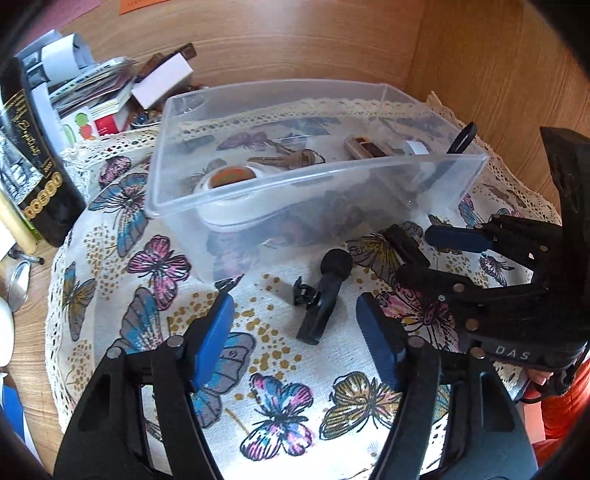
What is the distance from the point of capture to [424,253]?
16.0 cm

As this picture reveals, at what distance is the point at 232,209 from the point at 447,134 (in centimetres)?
21.8

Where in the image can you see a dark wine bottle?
(33, 166)

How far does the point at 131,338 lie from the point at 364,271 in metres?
0.160

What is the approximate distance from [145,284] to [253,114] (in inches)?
7.88

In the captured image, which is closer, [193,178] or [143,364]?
[143,364]

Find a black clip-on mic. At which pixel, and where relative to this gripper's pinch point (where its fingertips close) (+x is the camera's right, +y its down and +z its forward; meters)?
(325, 292), offset (0.017, -0.005, -0.008)

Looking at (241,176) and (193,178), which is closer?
(241,176)

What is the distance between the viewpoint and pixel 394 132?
0.816ft

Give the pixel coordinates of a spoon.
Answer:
[18,277]

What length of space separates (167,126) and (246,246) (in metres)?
0.097

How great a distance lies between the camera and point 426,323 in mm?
126

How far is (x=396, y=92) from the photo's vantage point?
21.2cm

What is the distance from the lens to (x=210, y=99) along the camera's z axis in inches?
6.94

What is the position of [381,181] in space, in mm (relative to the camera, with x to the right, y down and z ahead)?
(47, -31, 116)

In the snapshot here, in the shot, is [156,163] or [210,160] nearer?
[156,163]

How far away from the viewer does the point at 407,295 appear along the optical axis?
0.453 ft

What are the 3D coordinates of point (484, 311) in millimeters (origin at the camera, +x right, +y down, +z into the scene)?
(97, 37, 82)

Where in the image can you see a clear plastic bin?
(321, 174)

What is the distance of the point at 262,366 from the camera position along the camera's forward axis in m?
0.107

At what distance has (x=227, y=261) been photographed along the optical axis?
0.401 ft
